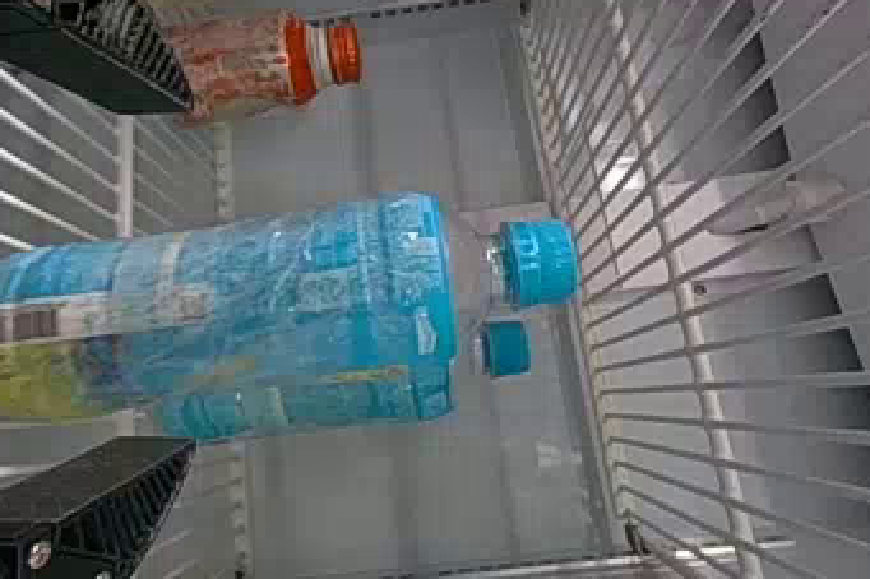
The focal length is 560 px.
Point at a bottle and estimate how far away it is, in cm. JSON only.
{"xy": [261, 62], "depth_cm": 34.0}
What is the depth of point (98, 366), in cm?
17.8
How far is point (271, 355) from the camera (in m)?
0.178
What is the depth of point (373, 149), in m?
0.495
